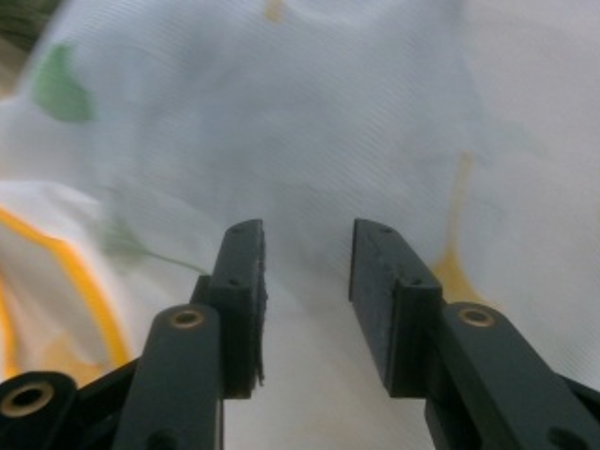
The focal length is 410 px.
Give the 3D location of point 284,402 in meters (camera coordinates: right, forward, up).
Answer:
(-0.007, 0.170, -0.074)

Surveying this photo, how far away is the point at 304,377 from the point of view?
0.17 metres

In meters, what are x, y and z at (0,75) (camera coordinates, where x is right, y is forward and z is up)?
(-0.229, 0.295, 0.114)

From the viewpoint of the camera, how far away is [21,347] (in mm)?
182

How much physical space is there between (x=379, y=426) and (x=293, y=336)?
1.96 inches

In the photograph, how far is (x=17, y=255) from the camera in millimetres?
200

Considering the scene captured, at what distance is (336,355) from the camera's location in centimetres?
17.9

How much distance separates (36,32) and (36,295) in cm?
19.1

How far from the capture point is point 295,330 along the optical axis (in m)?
0.18

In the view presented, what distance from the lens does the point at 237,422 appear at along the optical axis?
0.17 m

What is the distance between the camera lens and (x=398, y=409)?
0.17m

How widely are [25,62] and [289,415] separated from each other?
1.057 feet

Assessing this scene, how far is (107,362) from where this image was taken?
0.17 metres

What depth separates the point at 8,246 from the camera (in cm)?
20.2

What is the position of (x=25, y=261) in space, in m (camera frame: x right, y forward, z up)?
(-0.140, 0.198, -0.019)
